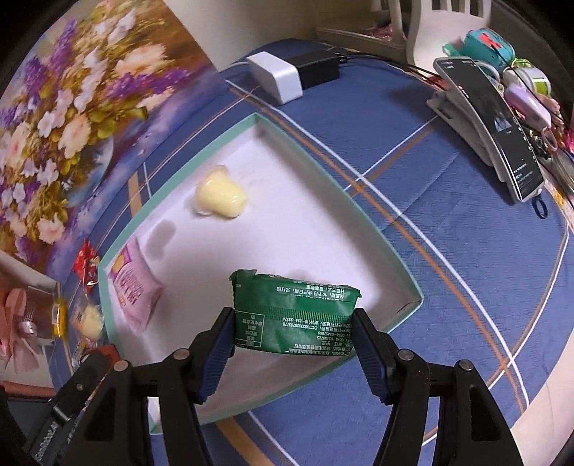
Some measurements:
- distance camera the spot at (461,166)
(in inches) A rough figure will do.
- 6 in
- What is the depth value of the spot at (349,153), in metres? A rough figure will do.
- 0.19 m
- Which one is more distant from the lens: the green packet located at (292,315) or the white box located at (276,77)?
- the white box
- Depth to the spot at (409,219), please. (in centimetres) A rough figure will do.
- 16 cm
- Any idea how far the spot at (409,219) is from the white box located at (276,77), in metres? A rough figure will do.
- 0.20 m
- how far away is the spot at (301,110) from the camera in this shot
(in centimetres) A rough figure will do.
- 22 cm
